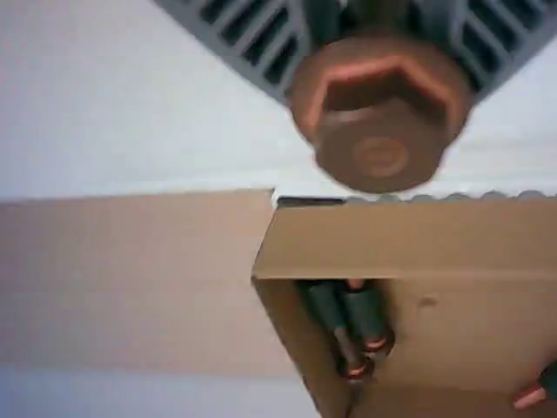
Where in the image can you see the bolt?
(379, 110)

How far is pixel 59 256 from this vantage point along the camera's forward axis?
0.857 feet

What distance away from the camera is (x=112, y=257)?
261 millimetres
